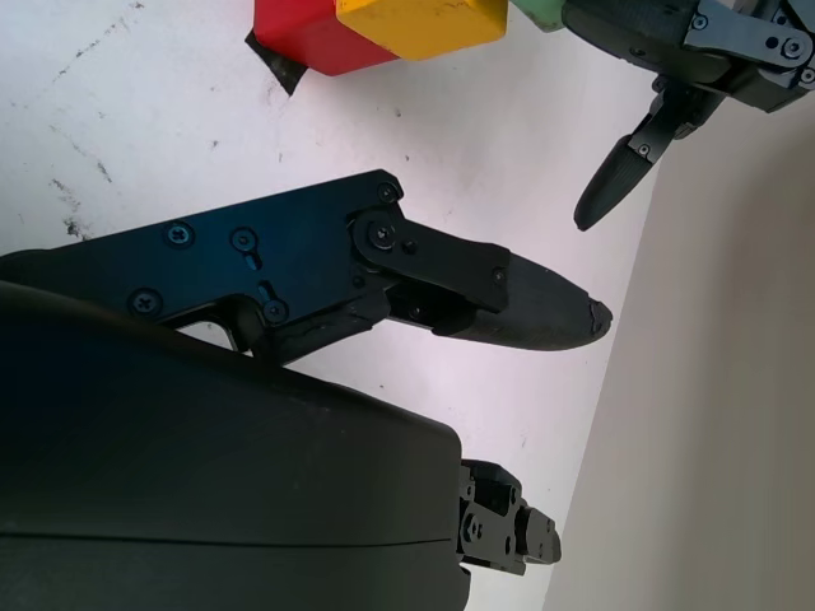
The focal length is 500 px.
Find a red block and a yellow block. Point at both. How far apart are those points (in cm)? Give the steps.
Red block: at (303, 31), depth ~ 20.0 cm
Yellow block: at (414, 28), depth ~ 18.4 cm
Offset in the image plane ~ 4.5 cm
Depth offset = 20.0 - 18.4 = 1.6 cm
Total distance = sqrt(offset in the image plane**2 + depth offset**2) = sqrt(4.5**2 + 1.6**2) = 4.8 cm
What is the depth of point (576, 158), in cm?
52.9
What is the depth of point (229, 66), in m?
0.203
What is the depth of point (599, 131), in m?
0.583
